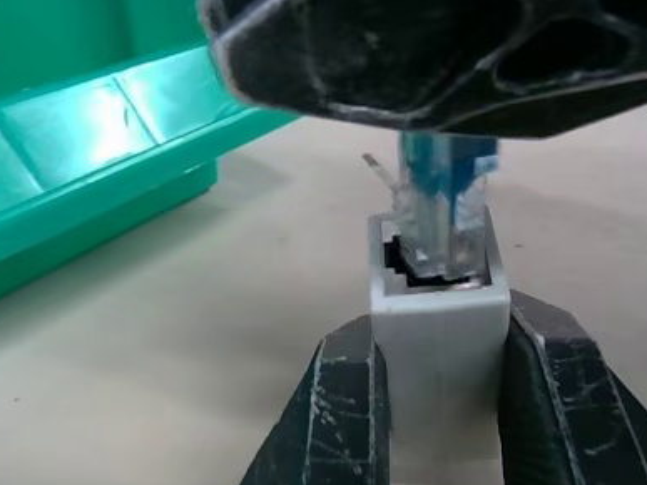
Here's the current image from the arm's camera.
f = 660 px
what is distance of the white coupler at <437, 328> to the camera
Tell me briefly.
From where the picture was taken, the white coupler at <437, 328> is about 8.1 cm away.
Can you measure pixel <535, 300> to pixel <127, 454>? Tell me briefly.
Measured point to point, pixel <535, 300> and pixel <127, 454> are 7.2 cm apart.
nearer the camera? pixel <127, 454> or pixel <196, 146>
Tell me briefly.
Of pixel <127, 454> and pixel <196, 146>, the camera is closer to pixel <127, 454>.
Pixel <59, 375> nearer to the lens than pixel <575, 480>? (yes/no)
no
Which is closer to the camera if you compare pixel <144, 432> and pixel <535, 300>? Tell me briefly.
Out of pixel <144, 432> and pixel <535, 300>, closest to the camera is pixel <535, 300>.
What's the depth of pixel <211, 99> in this frame? Tell me briefly.
Pixel <211, 99> has a depth from the camera of 16.6 cm.
